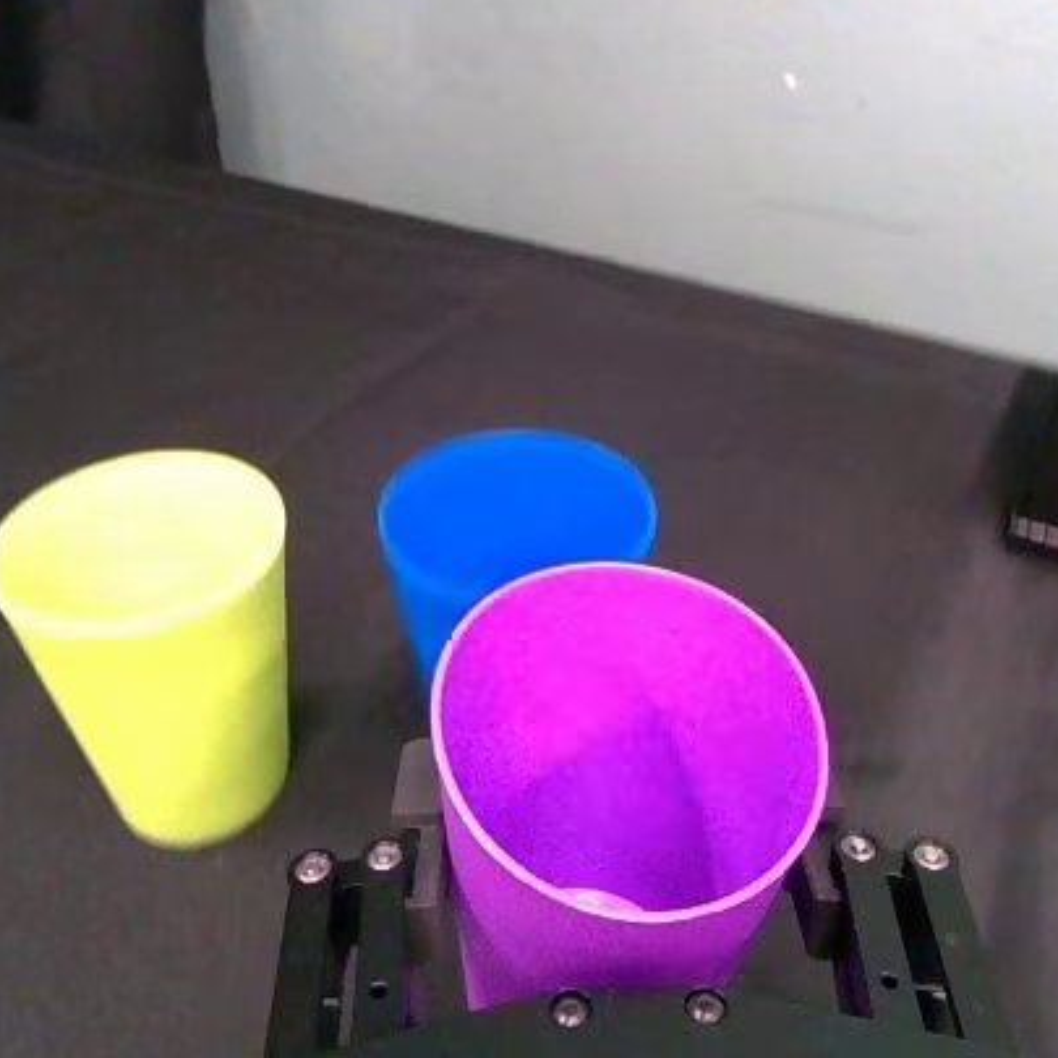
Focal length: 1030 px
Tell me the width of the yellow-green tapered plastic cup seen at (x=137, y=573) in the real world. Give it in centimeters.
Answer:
5.4 cm
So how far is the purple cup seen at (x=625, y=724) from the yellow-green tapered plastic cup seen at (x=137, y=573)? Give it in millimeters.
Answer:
139 mm
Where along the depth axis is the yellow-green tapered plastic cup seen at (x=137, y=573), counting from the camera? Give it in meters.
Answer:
0.256 m
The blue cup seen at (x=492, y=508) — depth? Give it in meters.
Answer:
0.275 m
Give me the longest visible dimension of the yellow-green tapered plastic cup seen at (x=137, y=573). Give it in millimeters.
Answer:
94 mm
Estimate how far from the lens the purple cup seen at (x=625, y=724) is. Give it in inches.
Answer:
7.2 in
